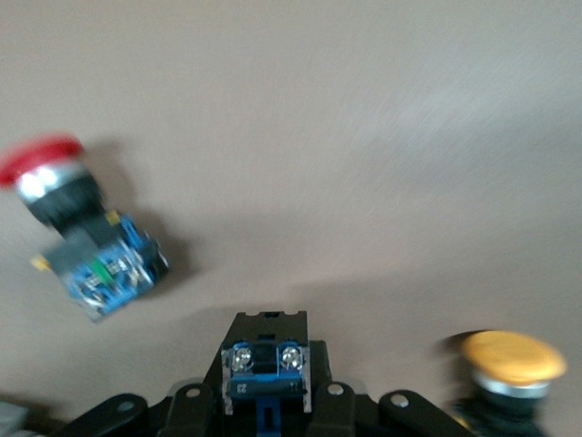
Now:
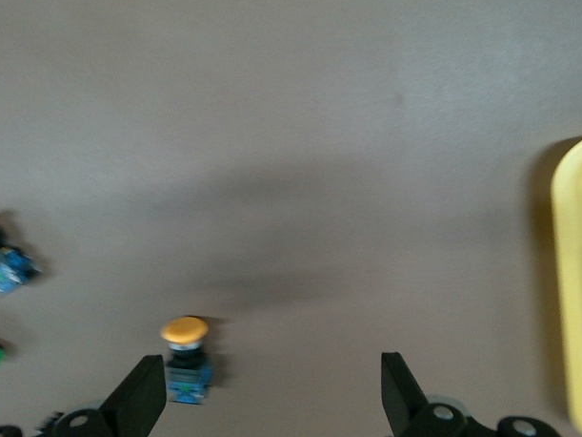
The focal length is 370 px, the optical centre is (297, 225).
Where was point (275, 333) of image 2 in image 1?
out of view
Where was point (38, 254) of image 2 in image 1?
[168, 229]
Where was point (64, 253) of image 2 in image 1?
[227, 223]
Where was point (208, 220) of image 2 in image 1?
[537, 138]
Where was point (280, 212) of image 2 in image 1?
out of view
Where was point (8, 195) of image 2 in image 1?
[113, 107]
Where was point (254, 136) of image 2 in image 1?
out of view
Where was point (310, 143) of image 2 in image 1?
out of view
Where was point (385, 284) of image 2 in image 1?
out of view
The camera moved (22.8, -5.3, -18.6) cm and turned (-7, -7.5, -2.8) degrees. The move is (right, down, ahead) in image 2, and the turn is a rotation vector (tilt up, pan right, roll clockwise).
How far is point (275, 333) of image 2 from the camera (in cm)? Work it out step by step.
In image 1: out of view, so can't triangulate
Depth ~ 36.1 cm
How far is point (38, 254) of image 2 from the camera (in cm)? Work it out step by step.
In image 1: (168, 229)
Lens distortion: small
With the camera's turn undone = (168, 229) rotated by (7, 7.5, 2.8) degrees = (221, 179)
Parallax in x = 221 - 38 = 183 px
Pixels from centre = 221 - 297 = -76 px
Depth = (focal length * move right - pixels from centre * move ahead) / parallax = (370 * 22.8 - (-76) * (-18.6)) / 183 = (8436 - 1413.6) / 183 = 7022.4 / 183 = 38.4 cm
